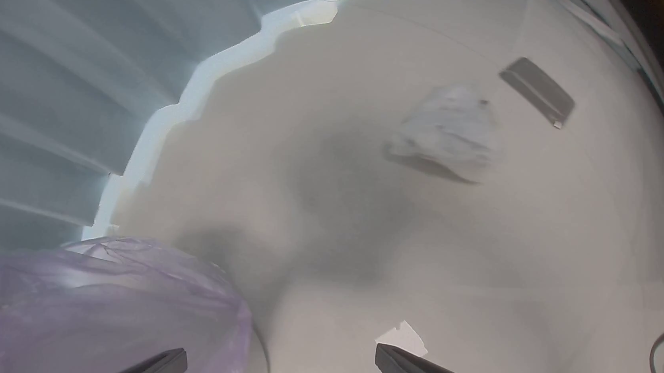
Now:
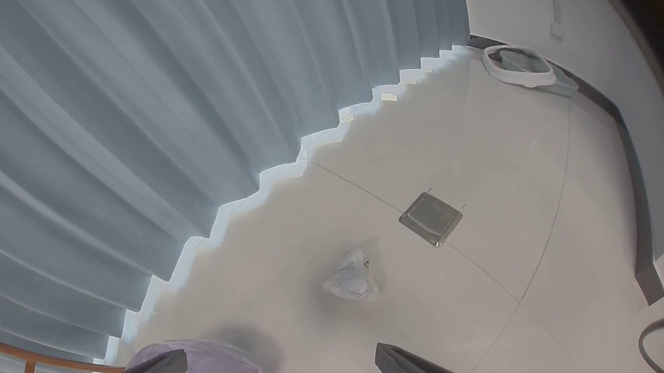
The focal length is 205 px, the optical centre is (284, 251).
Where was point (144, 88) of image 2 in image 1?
out of view
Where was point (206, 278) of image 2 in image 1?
[174, 158]
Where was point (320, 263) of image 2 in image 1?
[374, 113]
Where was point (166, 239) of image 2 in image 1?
[119, 111]
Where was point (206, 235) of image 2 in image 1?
[178, 98]
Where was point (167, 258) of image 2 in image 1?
[122, 138]
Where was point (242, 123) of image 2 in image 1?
out of view
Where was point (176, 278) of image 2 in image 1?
[137, 170]
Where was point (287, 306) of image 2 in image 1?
[307, 185]
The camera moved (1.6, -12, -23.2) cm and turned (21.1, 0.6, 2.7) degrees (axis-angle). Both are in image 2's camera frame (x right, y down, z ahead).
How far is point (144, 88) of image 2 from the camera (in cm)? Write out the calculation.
Match in image 1: out of view, so can't triangulate
Depth by eye ≈ 33.6 cm
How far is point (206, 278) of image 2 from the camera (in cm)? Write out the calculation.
Match in image 1: (174, 158)
Lens distortion: too large to triangulate
Depth by eye ≈ 64.1 cm
